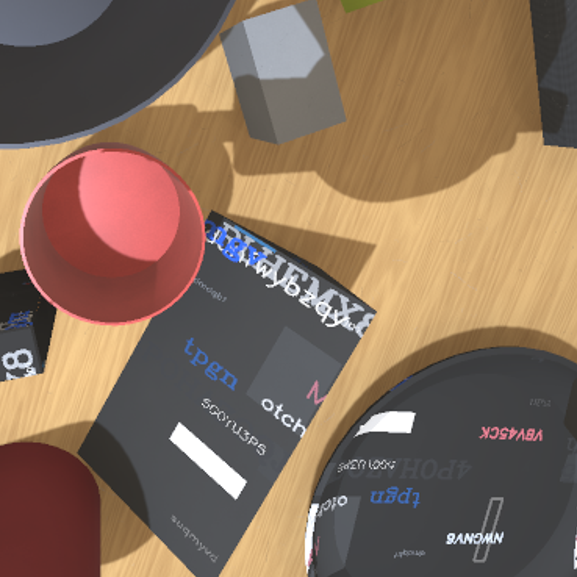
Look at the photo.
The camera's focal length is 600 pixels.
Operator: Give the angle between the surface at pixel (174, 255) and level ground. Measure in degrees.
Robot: 87
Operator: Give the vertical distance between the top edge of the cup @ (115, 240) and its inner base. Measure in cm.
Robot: 5.6
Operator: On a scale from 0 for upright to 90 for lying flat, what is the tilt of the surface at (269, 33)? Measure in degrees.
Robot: 90
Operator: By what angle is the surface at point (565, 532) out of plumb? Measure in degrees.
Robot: 62
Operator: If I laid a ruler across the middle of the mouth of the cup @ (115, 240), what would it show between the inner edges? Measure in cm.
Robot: 6.4
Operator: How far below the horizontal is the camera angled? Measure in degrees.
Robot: 65
